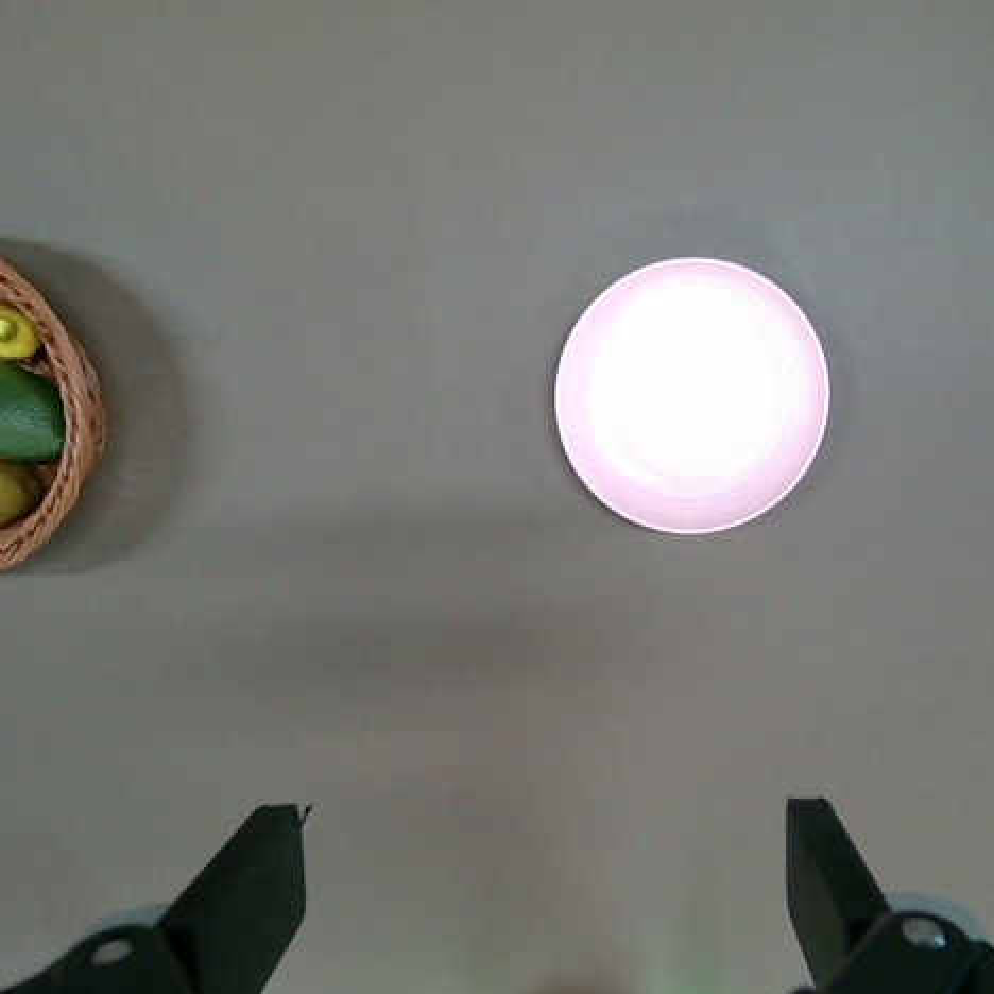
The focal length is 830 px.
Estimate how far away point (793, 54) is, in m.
0.58
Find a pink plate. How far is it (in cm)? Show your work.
Location: (691, 372)
Edge pixels: (692, 260), (692, 532)
Size in the image = 532 − 260 = 272 px
Physical size ≈ 19.6 cm
Depth = focal length × physical size ÷ size in the image = 830 × 19.6 ÷ 272 = 59.8 cm
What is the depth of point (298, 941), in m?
0.69
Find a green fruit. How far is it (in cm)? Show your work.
Location: (7, 408)
Edge pixels: (5, 362), (5, 457)
Size in the image = 457 − 362 = 95 px
Physical size ≈ 6.6 cm
Depth = focal length × physical size ÷ size in the image = 830 × 6.6 ÷ 95 = 57.7 cm
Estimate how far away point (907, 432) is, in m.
0.62
